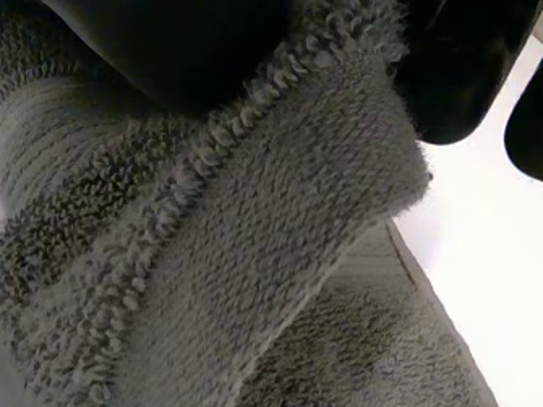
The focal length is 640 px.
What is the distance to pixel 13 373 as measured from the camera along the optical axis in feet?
0.467

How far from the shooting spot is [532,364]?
237mm

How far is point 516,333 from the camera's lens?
0.244 meters

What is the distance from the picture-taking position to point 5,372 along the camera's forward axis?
5.58 inches

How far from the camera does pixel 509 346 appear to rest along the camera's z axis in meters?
0.237

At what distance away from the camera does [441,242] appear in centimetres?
25.8
